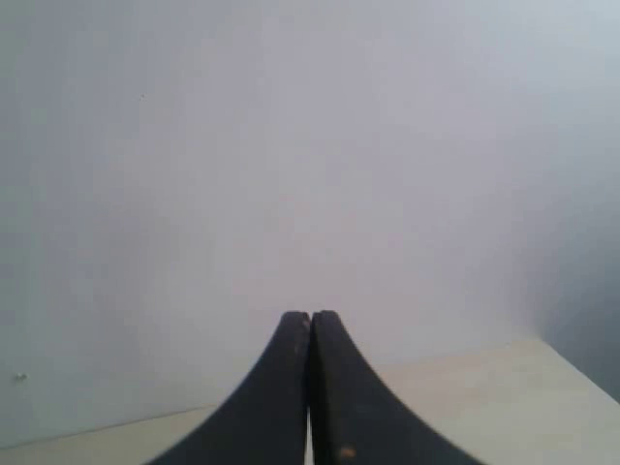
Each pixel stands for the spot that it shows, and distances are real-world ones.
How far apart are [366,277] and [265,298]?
0.172 metres

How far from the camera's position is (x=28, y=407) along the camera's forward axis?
2.704 feet

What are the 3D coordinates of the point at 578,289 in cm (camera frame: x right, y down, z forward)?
(46.1, 12.9, 82.1)

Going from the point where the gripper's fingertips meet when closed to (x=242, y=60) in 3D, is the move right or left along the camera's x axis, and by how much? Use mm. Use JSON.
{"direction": "left", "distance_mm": 94}

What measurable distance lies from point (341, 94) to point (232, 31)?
178 millimetres

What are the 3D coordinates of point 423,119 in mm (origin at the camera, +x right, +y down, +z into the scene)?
(176, -143, 729)

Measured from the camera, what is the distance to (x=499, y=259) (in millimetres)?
796

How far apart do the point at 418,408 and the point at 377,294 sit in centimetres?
18.3

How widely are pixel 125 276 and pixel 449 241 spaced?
529mm

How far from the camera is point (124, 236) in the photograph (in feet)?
2.491

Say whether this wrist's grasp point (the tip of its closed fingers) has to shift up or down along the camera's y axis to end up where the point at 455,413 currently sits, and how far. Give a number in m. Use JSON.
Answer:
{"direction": "down", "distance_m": 0.261}

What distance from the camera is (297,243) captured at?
77.5 centimetres

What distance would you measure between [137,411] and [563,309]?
0.756m

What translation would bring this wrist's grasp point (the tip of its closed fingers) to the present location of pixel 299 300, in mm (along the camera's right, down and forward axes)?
(-14, 114, 680)

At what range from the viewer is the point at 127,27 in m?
0.670

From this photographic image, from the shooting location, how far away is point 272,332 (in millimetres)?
818

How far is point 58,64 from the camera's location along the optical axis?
68.0 cm

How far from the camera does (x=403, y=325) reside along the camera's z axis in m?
0.818

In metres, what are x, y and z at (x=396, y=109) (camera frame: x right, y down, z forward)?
(0.133, -0.157, 0.722)

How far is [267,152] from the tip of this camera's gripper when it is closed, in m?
0.623

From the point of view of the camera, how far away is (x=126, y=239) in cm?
76.1

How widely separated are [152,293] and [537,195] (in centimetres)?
64.1
